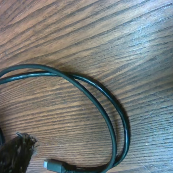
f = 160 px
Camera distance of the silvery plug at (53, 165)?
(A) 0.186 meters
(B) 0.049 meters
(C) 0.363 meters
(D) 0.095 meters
A
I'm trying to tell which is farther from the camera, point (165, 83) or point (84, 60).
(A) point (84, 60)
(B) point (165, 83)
A
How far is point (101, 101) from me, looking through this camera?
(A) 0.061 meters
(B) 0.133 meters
B
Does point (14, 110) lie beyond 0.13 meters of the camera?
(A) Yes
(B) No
A
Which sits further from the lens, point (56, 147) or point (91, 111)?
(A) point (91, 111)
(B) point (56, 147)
B
